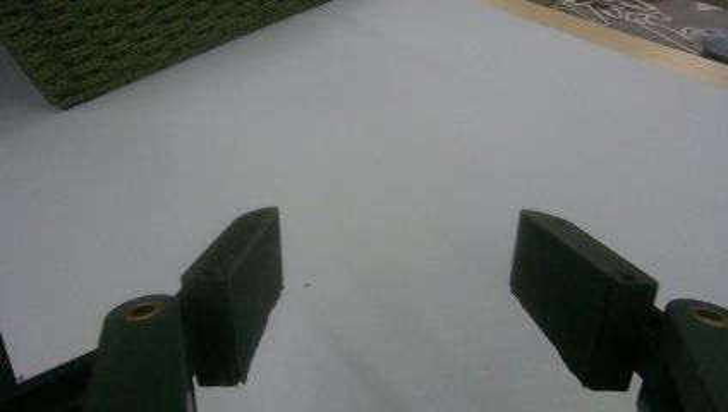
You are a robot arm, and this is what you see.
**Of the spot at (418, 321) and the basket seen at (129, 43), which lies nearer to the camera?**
spot at (418, 321)

